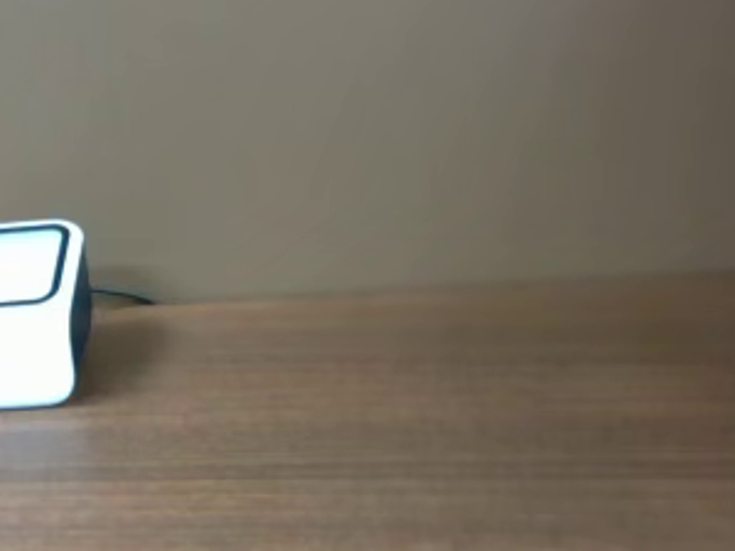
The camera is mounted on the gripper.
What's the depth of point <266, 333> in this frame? Somewhere near 22.8 in.
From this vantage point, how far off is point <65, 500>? 15.8 in from the camera.
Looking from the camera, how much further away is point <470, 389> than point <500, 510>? It's 4.2 in farther away.
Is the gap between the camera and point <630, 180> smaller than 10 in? Nope.
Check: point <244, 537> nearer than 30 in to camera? Yep.
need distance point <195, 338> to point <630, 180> Close to 13.4 in.
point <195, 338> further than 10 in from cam Yep.
